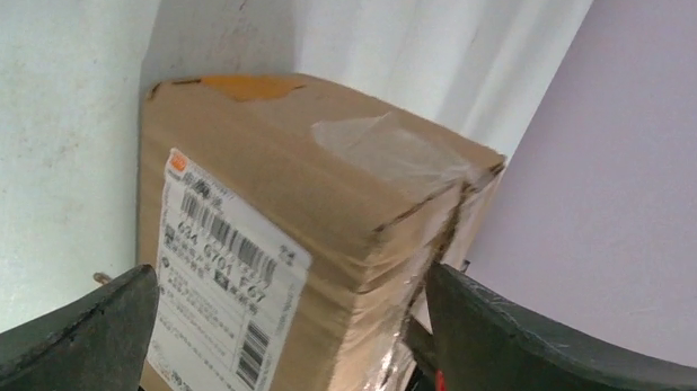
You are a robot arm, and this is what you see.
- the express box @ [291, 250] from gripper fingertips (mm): 7
